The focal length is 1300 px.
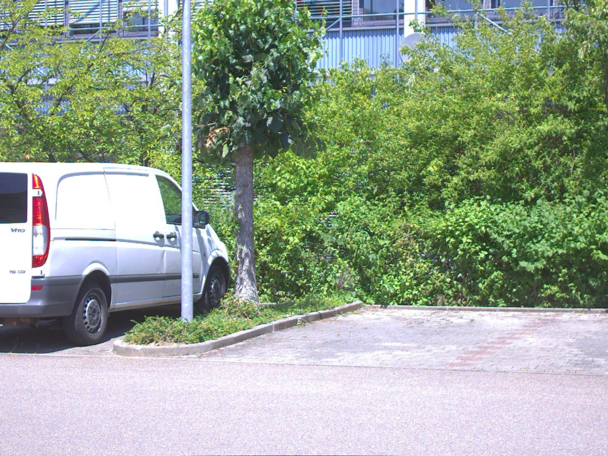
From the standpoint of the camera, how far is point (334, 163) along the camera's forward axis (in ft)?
61.9

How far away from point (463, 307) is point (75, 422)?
320 inches

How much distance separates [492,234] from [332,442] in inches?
330

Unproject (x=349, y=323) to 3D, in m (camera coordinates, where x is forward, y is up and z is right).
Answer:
(15.02, -1.10, 0.52)

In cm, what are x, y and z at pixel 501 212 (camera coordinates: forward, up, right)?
(1650, 19, 249)

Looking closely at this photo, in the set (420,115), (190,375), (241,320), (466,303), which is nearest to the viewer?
(190,375)

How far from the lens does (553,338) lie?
43.8ft

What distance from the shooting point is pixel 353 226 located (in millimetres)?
17582

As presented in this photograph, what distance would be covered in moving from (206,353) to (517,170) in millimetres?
6134

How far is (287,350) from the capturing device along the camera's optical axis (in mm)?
12726

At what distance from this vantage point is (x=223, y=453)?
808cm

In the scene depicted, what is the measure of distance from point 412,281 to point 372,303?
589 millimetres

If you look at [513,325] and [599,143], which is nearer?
[513,325]

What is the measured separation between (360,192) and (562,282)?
3682 millimetres

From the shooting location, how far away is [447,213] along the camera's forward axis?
17.2 metres

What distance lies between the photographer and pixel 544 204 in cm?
1693

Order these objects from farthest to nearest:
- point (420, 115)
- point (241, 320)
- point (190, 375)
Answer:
1. point (420, 115)
2. point (241, 320)
3. point (190, 375)

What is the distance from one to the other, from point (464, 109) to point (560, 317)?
3.28 meters

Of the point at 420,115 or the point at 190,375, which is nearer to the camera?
the point at 190,375

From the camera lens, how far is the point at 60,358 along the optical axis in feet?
40.8

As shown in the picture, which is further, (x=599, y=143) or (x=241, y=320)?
(x=599, y=143)

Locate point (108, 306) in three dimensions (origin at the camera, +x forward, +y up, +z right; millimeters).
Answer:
(13442, -811, -2026)

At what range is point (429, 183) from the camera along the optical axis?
18152 millimetres
